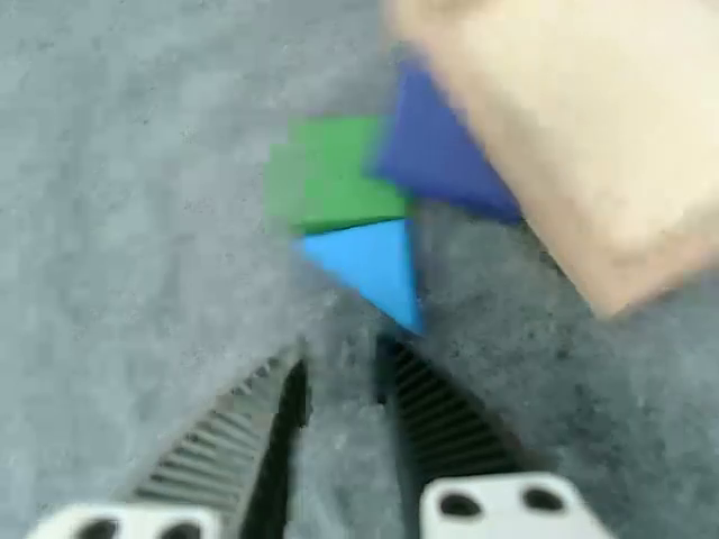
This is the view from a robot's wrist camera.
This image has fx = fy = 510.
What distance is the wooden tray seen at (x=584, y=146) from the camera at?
0.136 meters
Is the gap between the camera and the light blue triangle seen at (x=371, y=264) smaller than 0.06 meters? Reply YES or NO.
NO
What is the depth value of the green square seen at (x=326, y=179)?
0.144 meters
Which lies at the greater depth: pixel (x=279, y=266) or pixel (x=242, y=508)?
pixel (x=279, y=266)
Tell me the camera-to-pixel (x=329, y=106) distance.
0.168 meters
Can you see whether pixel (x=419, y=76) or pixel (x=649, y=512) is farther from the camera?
pixel (x=419, y=76)
